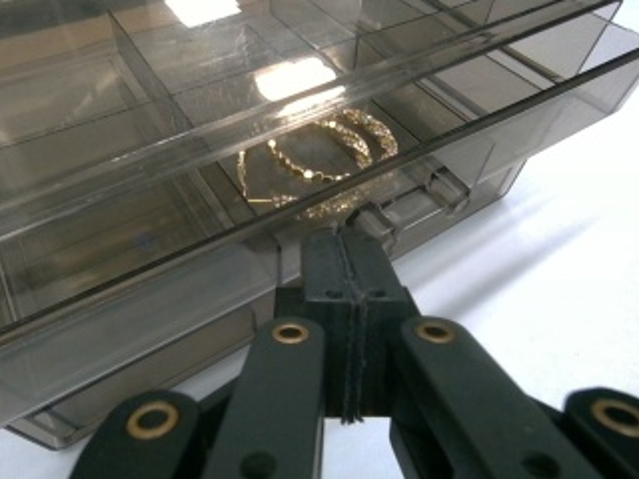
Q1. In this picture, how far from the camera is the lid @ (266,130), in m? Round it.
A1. 0.09

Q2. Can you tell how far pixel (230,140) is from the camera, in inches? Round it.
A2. 3

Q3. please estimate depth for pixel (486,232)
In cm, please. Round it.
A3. 23

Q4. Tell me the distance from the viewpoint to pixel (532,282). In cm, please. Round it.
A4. 21

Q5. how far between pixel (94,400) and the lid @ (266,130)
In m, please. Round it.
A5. 0.10

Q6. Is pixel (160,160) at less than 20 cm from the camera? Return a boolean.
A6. True

